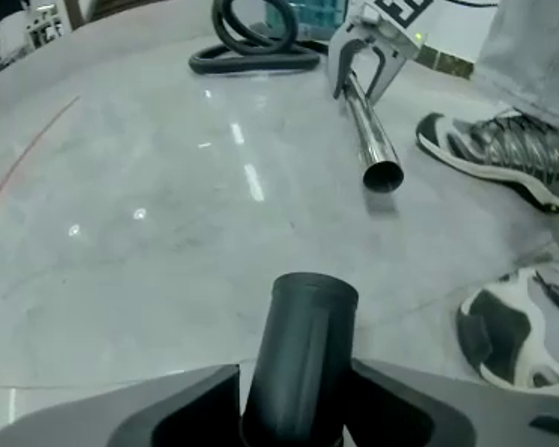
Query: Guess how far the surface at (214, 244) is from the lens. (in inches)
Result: Depth: 7.6 in.
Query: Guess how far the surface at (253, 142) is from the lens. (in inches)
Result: Depth: 12.0 in.
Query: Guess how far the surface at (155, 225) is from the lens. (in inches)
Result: Depth: 8.3 in.
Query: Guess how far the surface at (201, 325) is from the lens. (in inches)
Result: Depth: 5.8 in.
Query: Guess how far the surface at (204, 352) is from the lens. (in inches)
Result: Depth: 5.3 in.
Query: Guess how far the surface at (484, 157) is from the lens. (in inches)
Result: Depth: 9.7 in.
